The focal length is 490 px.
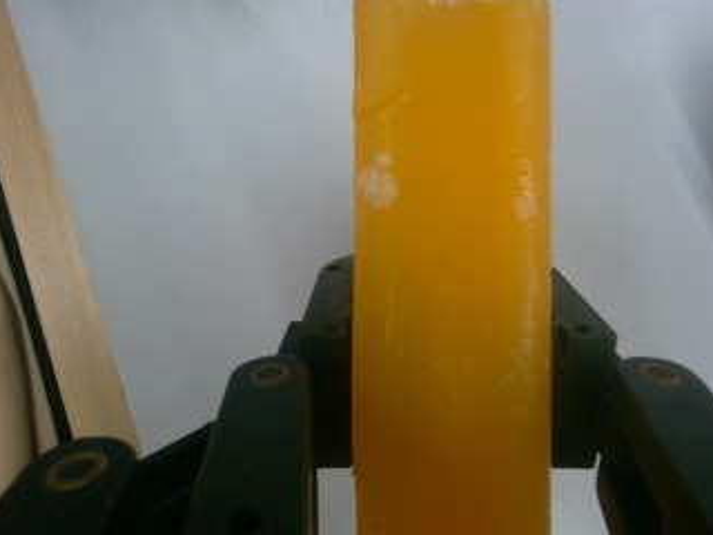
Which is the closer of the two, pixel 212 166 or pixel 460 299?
pixel 460 299

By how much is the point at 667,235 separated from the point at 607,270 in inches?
1.17

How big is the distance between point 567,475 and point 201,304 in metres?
0.153

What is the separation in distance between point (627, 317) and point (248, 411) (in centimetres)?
16.8

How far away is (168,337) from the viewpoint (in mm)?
187

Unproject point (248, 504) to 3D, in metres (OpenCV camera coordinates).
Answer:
(-0.011, 0.024, 0.050)

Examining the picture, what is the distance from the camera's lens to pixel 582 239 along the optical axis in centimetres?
18.7

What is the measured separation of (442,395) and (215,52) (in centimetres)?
18.1

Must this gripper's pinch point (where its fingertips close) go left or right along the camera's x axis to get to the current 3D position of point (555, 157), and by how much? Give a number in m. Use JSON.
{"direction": "right", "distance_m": 0.064}

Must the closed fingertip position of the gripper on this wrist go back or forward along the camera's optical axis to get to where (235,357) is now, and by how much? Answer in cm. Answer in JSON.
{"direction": "forward", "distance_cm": 7.5}

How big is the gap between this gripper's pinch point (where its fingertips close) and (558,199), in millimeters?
107

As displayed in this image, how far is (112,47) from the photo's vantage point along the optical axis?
0.200 metres

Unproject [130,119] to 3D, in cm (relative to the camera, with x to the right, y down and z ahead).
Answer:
(-8.9, -5.8, 19.7)

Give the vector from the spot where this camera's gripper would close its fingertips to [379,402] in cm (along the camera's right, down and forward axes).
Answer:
(-1.4, 1.2, -3.8)

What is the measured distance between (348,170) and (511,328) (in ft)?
0.442

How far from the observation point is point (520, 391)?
0.228ft

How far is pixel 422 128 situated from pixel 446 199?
11 mm

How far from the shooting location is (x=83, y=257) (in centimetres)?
19.1

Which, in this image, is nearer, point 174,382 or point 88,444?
point 88,444

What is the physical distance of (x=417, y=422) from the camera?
7.1cm

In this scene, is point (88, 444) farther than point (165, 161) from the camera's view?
No

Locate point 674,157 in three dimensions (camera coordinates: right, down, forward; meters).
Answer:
(0.131, -0.046, 0.190)

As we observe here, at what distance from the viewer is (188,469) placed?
6.8 centimetres

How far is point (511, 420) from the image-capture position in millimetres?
70

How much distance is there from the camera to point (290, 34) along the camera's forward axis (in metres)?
0.200
